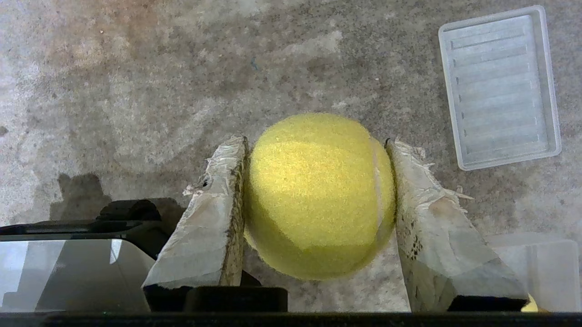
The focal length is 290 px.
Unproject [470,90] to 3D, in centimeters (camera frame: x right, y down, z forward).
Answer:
(32.9, -14.2, 53.5)

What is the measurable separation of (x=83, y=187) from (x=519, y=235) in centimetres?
87.7

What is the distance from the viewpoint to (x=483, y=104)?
537 millimetres

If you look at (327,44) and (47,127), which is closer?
(327,44)

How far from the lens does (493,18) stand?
518 millimetres

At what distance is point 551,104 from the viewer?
0.52 meters

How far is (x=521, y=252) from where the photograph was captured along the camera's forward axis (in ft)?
1.80

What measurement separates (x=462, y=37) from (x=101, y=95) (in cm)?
70.7

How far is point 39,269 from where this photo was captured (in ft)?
1.15

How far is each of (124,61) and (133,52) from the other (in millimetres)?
25

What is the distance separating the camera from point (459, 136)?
54.5 centimetres

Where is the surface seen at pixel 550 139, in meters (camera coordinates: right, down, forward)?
(0.474, -0.051, 0.529)

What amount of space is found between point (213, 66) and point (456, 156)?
1.631 feet

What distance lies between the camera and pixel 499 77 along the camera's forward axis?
52.9 centimetres

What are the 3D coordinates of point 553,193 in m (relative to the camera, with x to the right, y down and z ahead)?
(0.485, 0.049, 0.537)

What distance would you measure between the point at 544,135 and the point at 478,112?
124 mm

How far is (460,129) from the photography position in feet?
1.79

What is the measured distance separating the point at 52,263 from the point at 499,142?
0.72m

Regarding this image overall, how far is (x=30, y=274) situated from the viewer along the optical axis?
13.88 inches

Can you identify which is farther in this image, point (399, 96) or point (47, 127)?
point (47, 127)
